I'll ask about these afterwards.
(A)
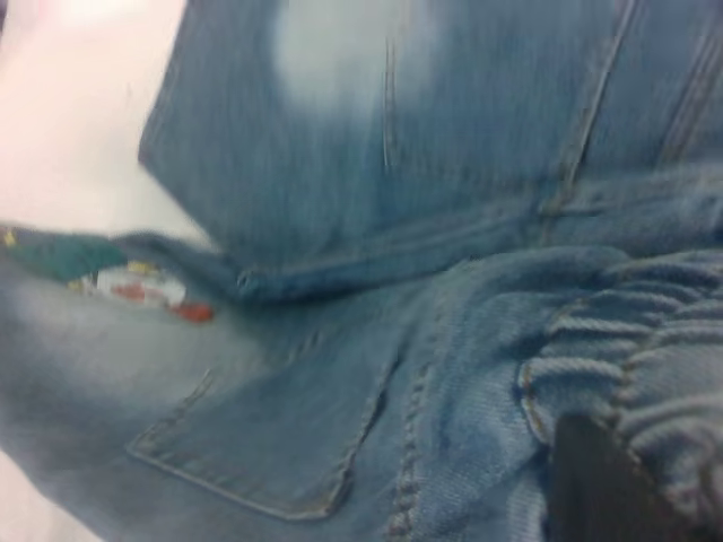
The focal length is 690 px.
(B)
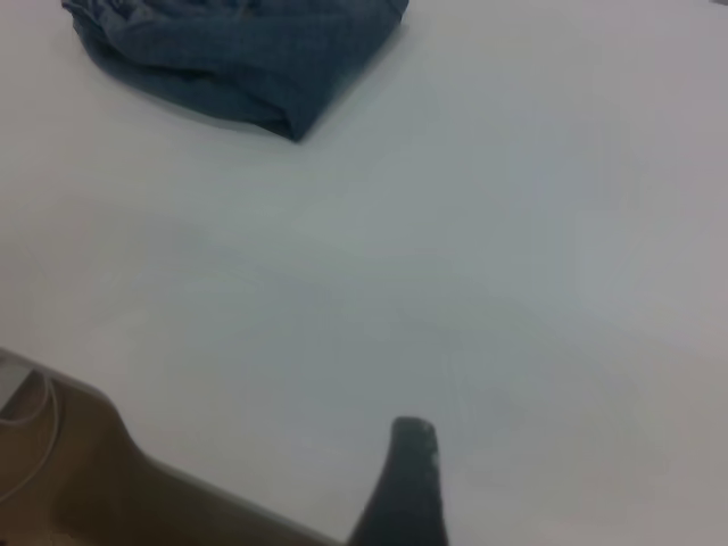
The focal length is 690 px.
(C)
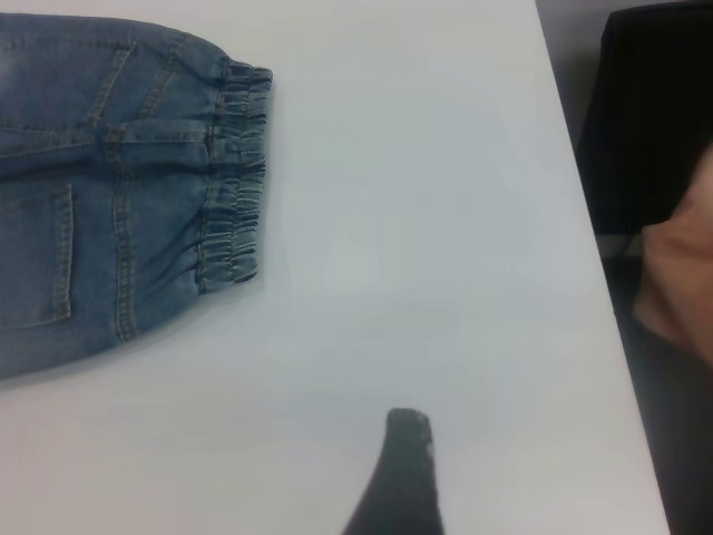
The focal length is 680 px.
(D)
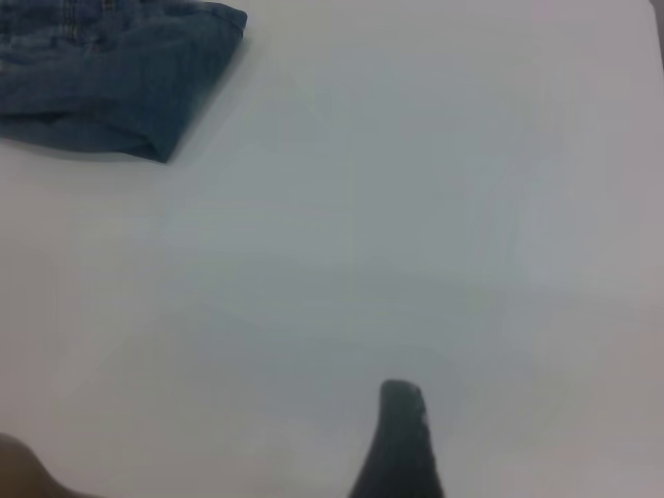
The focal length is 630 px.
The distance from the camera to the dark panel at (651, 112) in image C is 75.2 cm.
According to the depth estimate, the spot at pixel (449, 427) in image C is 40.5 cm from the camera.
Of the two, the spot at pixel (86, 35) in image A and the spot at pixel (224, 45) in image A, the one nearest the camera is the spot at pixel (224, 45) in image A.
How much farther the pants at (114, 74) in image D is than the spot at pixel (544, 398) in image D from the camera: 13.1 cm.
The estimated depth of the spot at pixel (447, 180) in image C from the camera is 51.4 cm.
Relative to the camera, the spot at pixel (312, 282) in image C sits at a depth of 46.4 cm.
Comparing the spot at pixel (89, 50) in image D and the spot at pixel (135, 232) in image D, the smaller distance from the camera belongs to the spot at pixel (135, 232) in image D.
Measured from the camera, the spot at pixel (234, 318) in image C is 45.1 cm away.
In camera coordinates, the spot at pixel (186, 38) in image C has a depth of 60.1 cm.
